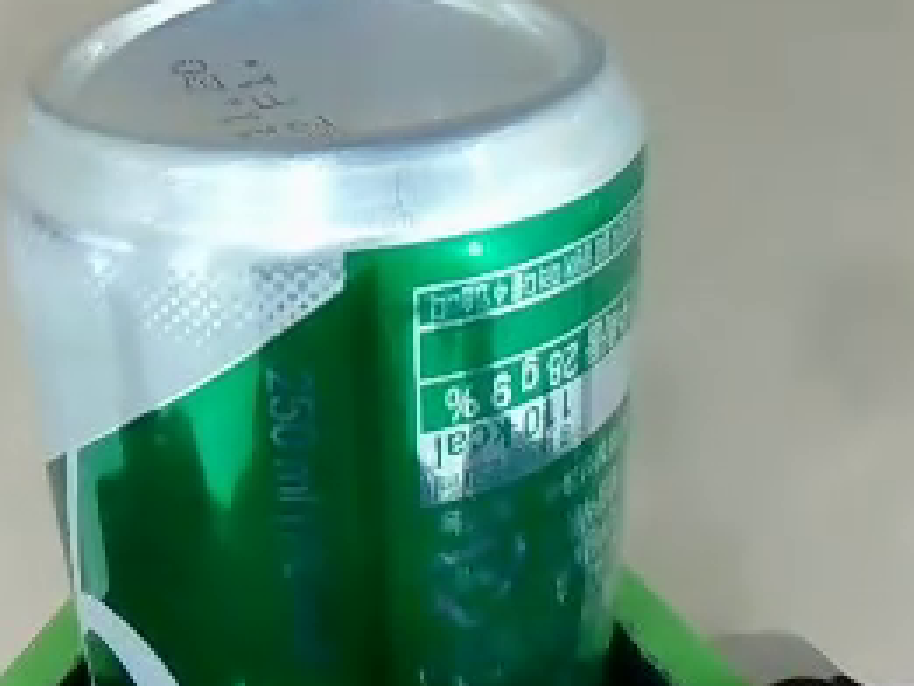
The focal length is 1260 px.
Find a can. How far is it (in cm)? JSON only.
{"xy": [327, 204], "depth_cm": 7.6}
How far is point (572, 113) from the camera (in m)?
0.082
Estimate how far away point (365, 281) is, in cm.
7.7
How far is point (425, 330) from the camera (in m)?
0.079
